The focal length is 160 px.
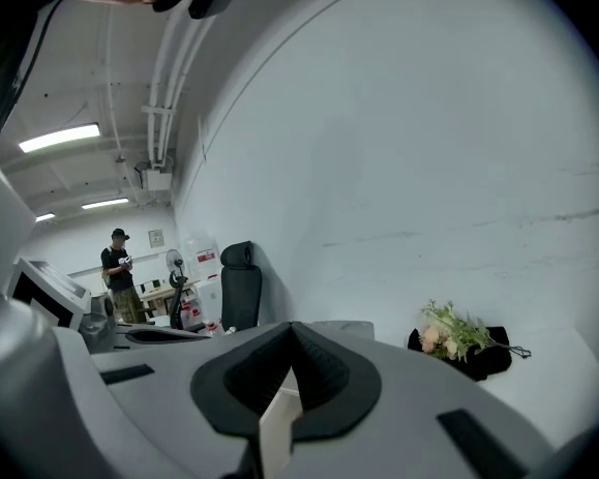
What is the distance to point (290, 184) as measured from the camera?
0.68 m

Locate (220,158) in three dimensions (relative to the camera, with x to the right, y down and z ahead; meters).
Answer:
(-0.656, -0.690, 1.153)

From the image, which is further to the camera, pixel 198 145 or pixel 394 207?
pixel 198 145

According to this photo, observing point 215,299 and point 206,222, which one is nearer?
point 215,299

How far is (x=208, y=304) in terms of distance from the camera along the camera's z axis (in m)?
1.31

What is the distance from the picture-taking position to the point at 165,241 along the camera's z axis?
12.260ft

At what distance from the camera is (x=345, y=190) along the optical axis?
515 millimetres

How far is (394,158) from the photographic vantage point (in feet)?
1.28

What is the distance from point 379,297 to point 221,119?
164.3 centimetres

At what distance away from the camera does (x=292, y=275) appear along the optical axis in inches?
30.03

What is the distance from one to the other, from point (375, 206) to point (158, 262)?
538.4 centimetres

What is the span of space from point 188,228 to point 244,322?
242.4cm

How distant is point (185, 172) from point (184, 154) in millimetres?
323

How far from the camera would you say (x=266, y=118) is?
0.71 meters

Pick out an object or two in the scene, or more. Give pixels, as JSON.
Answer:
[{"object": "flowers", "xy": [452, 339]}, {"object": "person", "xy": [119, 272]}]

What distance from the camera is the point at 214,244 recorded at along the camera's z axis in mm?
1502

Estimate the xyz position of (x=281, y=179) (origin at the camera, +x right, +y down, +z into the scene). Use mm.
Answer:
(-81, -283, 708)

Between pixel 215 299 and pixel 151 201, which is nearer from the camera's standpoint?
pixel 215 299
